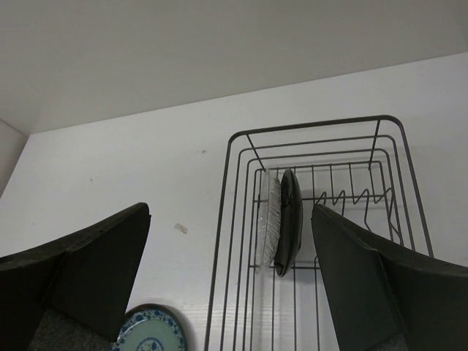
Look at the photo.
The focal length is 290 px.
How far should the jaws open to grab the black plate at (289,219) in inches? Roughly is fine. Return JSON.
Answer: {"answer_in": 1}
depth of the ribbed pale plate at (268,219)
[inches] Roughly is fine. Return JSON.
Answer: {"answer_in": 14}
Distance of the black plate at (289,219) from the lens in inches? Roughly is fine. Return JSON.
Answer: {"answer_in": 14}
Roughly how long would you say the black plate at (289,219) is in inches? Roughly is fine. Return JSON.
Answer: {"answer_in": 5}
